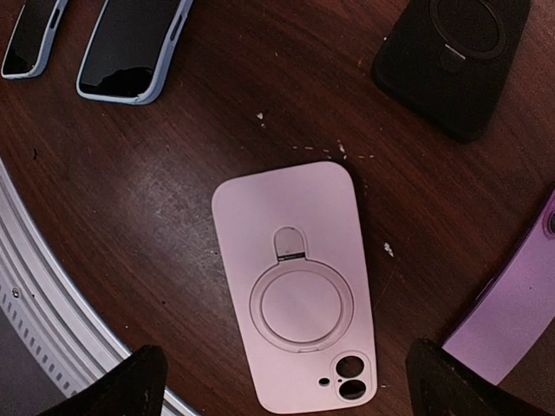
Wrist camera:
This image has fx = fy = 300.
Q1. Between the purple phone and the image centre, which has the larger pixel x-coordinate, the object or the centre?
A1. the object

Q2. Which way, right or left, is the wrong direction to pan the camera to centre the black case at (444, 61)?
A2. left

Q3. From the wrist camera's view, if the gripper slides right, is it moving toward or away from the purple phone?
A3. toward

